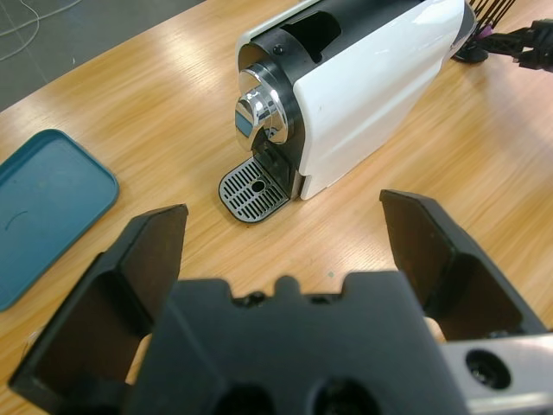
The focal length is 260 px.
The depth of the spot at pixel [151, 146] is 39.0cm.
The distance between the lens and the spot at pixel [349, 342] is 4.6cm.
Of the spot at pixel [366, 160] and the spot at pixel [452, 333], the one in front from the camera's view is the spot at pixel [452, 333].
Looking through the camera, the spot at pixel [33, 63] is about 129.8cm away.
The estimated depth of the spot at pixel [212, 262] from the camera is 35.2cm.
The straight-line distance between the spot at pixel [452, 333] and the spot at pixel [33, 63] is 203.9cm.
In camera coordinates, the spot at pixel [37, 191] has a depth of 36.0cm.
